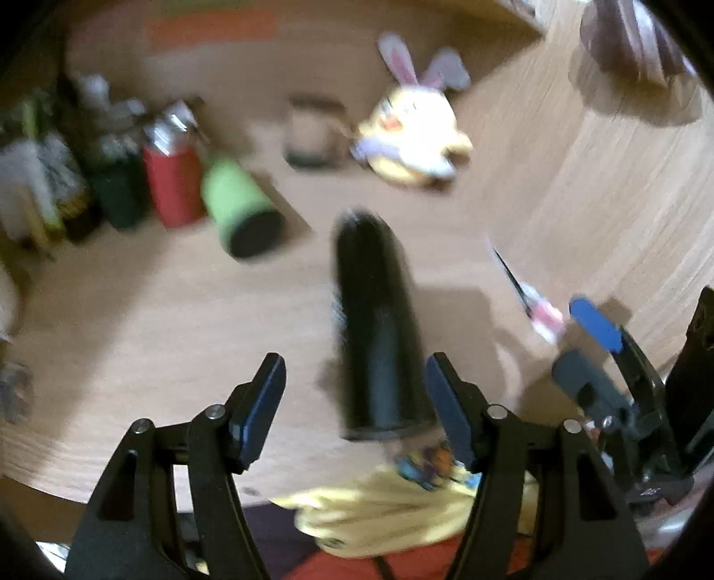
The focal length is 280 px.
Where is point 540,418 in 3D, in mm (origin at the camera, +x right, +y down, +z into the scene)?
(191, 135, 215)

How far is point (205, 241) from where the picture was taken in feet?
0.91

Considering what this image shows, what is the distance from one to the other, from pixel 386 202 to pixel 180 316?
328mm

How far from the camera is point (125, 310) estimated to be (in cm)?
19.4

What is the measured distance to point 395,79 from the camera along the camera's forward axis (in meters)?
0.40

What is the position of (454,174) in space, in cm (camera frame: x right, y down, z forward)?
(18.0, -21.3, 45.4)

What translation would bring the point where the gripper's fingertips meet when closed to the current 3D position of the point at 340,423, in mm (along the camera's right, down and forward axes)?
(-12, 65, 57)

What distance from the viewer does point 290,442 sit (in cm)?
16.9

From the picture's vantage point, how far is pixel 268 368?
0.10m

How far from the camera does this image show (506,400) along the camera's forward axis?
225mm

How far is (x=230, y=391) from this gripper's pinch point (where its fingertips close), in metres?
0.12

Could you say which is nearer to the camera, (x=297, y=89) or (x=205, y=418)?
(x=205, y=418)

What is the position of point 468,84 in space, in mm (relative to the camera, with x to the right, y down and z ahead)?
(196, -362, 354)

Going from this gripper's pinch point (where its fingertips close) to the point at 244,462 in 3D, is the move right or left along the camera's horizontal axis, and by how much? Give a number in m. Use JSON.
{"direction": "left", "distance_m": 0.032}

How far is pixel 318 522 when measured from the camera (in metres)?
0.20

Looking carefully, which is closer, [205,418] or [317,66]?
[205,418]

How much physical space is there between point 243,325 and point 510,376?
0.27 metres

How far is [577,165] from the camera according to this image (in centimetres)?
23.8

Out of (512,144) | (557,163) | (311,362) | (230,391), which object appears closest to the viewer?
(230,391)

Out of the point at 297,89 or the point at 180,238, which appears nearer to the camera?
the point at 180,238

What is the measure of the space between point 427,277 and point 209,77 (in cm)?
45.4

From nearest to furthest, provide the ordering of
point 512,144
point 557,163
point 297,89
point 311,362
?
1. point 311,362
2. point 557,163
3. point 512,144
4. point 297,89

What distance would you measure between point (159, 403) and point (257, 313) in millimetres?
119

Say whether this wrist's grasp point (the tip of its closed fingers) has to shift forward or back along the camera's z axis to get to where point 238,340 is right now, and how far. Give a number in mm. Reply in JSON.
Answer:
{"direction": "forward", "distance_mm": 82}

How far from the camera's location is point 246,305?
236 mm

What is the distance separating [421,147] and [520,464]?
423 mm

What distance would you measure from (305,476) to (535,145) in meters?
0.46
